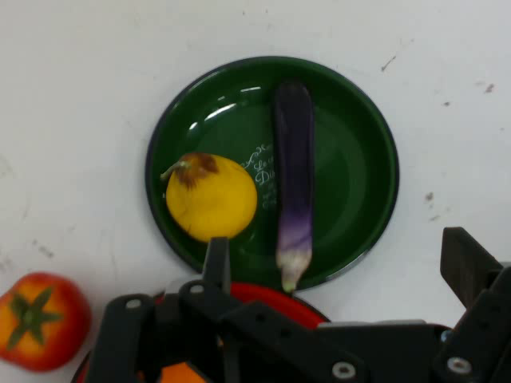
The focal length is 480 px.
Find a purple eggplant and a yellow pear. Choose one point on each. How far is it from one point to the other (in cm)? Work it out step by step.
Purple eggplant: pixel (294, 184), depth: about 40.9 cm
Yellow pear: pixel (211, 198), depth: about 36.9 cm
Offset across the image: about 6.7 cm
Depth offset = 40.9 - 36.9 = 4.0 cm
Total distance = sqrt(offset across the image^2 + depth offset^2) = sqrt(6.7^2 + 4.0^2) = 7.8 cm
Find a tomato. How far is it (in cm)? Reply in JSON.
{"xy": [38, 319], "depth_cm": 35.1}
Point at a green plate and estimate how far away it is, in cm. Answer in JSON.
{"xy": [359, 175], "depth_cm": 44.2}
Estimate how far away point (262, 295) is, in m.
0.38
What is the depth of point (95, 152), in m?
0.46
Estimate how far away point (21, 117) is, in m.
0.48
